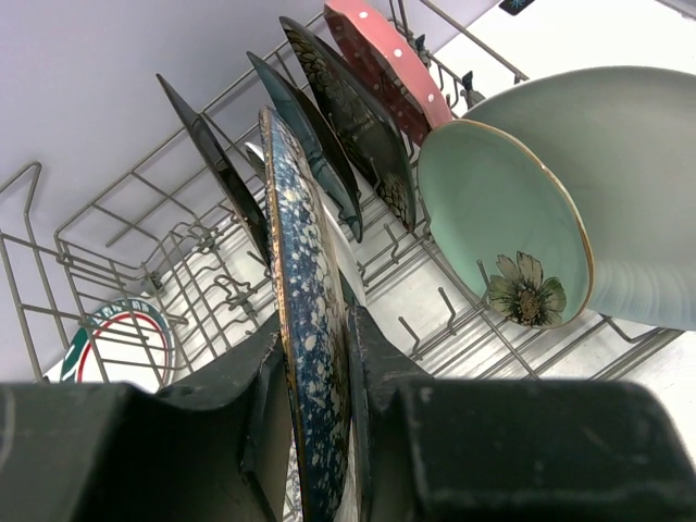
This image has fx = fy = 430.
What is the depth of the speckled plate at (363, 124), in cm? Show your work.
Physical size ≈ 20.0 cm
Edge pixels: (308, 30), (415, 212)
Apparent size = √((415 − 308)² + (212 − 30)²) = 211 px
Distance = focal length × physical size ÷ apparent size = 430 × 20.0 ÷ 211 = 40.8 cm
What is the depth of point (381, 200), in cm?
52.6
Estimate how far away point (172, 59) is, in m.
0.427
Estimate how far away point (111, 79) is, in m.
0.410
